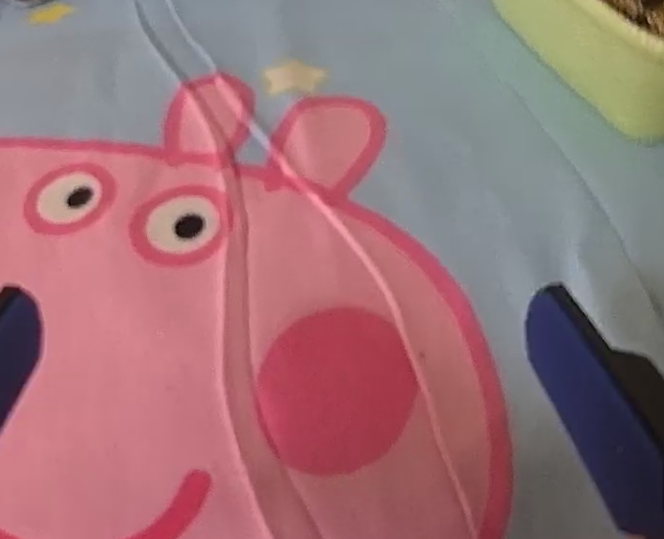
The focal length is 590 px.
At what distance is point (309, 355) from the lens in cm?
16.1

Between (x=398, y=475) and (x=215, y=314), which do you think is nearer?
(x=398, y=475)

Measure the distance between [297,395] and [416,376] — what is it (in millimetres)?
32

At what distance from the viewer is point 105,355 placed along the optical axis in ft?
0.515

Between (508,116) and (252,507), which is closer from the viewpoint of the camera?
(252,507)

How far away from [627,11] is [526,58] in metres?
0.055

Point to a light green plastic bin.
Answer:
(649, 18)

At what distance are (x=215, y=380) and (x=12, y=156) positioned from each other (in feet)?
0.420

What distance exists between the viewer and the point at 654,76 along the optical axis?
181 millimetres

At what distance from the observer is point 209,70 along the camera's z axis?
0.790 feet

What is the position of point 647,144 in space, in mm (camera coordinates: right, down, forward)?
(131, -45, 216)

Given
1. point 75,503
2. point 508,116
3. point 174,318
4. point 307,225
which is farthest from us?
point 508,116

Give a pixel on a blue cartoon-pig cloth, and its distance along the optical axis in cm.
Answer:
(178, 66), 24.3 cm

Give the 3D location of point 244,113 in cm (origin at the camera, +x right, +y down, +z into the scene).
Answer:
(-3.4, -6.0, 22.2)

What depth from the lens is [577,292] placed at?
0.173 metres

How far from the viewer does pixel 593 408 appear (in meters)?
0.087

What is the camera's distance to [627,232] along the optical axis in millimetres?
187

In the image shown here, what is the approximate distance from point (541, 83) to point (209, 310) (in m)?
0.173

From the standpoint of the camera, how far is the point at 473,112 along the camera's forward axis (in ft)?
0.744
